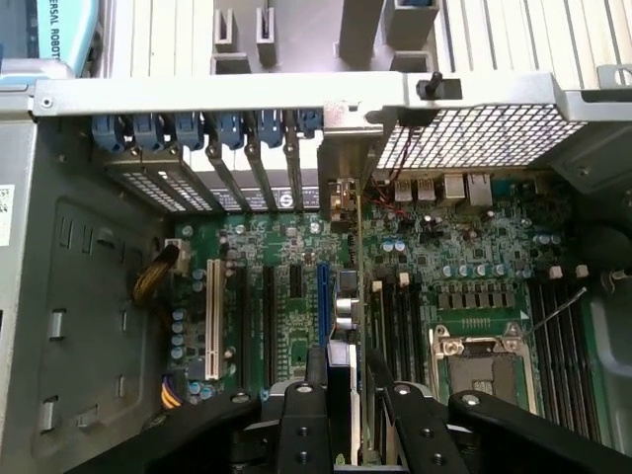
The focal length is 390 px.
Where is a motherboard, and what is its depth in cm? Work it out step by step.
Location: (466, 276)
Endpoints: (173, 284), (585, 312)
Size in pixels = √((585 − 173)² + (312 − 284)²) = 413 px
Actual size ≈ 31.6 cm
Depth = focal length × actual size / size in pixels = 390 × 31.6 / 413 = 29.8 cm
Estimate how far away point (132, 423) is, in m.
0.24
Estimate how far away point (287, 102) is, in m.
0.17
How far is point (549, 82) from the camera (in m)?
0.17
